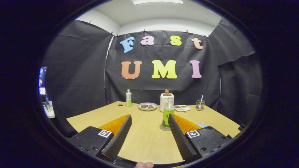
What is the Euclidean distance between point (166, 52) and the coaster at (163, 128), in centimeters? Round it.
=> About 100 centimeters.
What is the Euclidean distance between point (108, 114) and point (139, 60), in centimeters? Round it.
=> About 85 centimeters.
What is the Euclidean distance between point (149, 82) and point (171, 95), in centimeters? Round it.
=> About 39 centimeters.
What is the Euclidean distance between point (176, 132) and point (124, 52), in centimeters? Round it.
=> About 119 centimeters.
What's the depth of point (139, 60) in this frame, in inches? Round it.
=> Depth: 39 inches.
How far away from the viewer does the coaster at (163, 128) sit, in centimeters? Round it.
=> Estimated at 36 centimeters.
